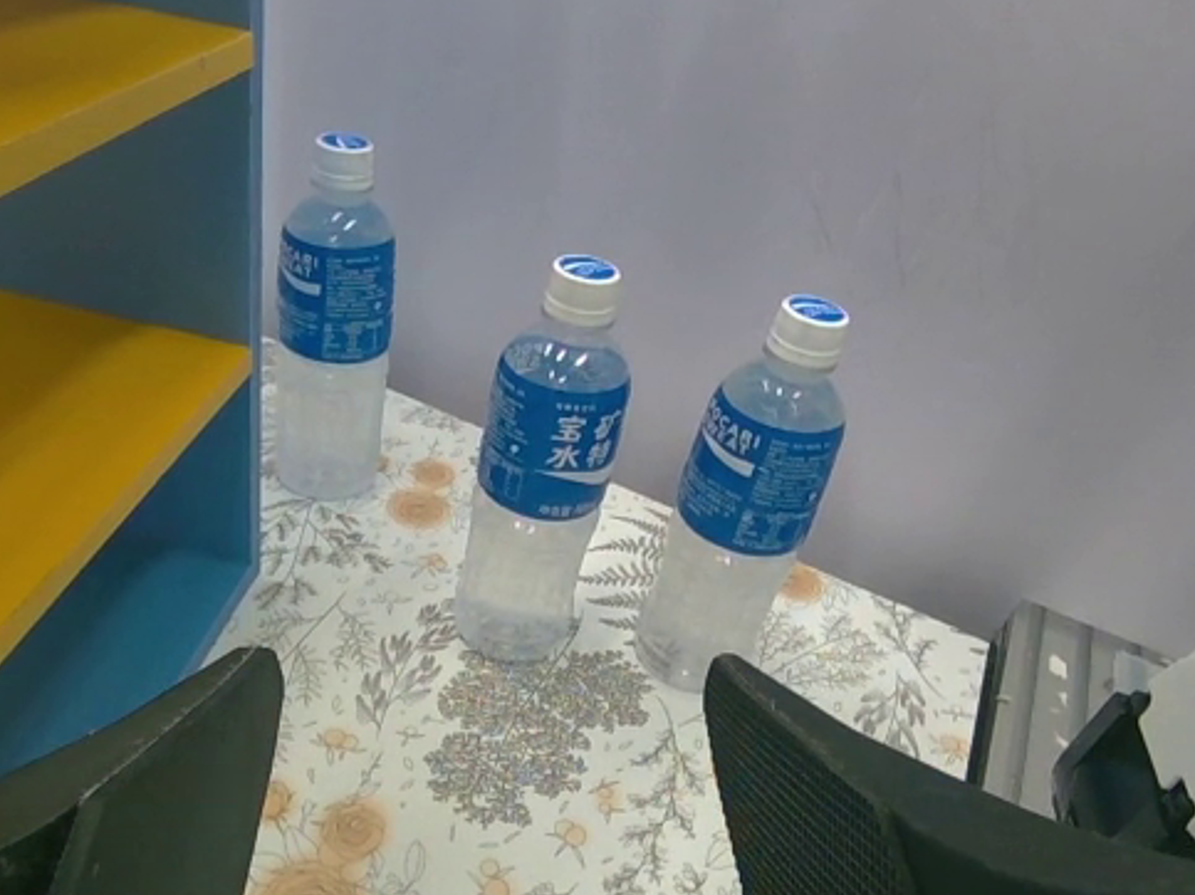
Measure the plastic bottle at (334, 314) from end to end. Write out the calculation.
Actual span ≈ 21.0 cm
Edges: (327, 498), (342, 135)
Apparent span = √((342 - 327)² + (498 - 135)²) = 363 px
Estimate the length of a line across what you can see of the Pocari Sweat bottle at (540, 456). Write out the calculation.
Actual span ≈ 6.0 cm
Edges: (483, 445), (609, 470)
Apparent span = √((609 - 483)² + (470 - 445)²) = 128 px
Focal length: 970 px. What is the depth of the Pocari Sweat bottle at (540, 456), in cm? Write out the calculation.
Distance = focal length × actual span / apparent span = 970 × 6.0 / 128 = 45.5 cm
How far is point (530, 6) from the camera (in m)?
0.573
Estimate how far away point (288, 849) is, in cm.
40.9
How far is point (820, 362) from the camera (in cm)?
41.6
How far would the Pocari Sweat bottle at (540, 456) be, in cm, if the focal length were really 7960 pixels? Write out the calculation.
Distance = focal length × actual span / apparent span = 7960 × 6.0 / 128 = 373.1 cm
